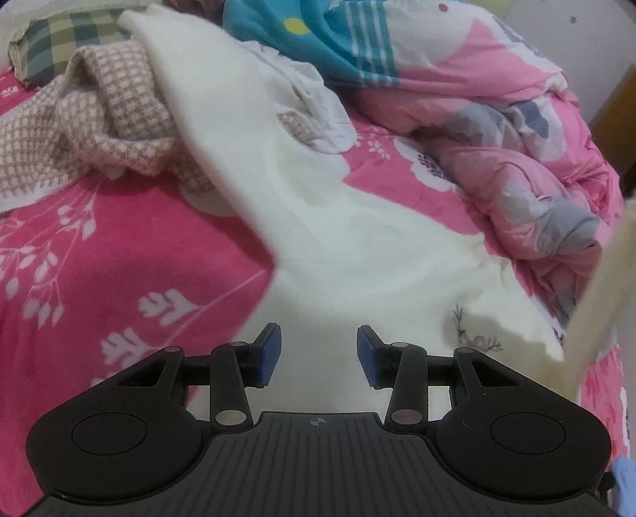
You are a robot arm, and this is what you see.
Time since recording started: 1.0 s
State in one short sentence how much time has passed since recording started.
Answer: 1.0 s has passed since recording started.
Can you tell how far the point at (281, 373) is from the camera (cm)? Reply in plain English.
Answer: Somewhere near 22.5 cm.
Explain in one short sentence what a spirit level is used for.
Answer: A spirit level is used to check whether a surface is perfectly horizontal or vertical.
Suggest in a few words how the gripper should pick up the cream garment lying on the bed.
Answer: Pinch a raised fold gently, then lift slowly.
The point at (566, 291) vs the point at (503, 346): how much deeper into the scene is the first (cm)? Reply in plain English.
Answer: Something like 12.9 cm.
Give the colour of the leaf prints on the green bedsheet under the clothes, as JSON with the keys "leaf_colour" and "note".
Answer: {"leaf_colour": "white", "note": "The bedsheet is pink, not green."}
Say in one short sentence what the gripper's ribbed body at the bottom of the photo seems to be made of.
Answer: It seems to be made of dark, rigid plastic.
Report the depth value at the cream fleece garment at (338, 247). [cm] Reply in plain English.
Answer: I'd say 30.7 cm.
Can you tell me whether the white cloth at (318, 107) or the pink floral bedsheet at (99, 271) is closer to the camera? Reply in plain English.
Answer: The pink floral bedsheet is closer to the camera.
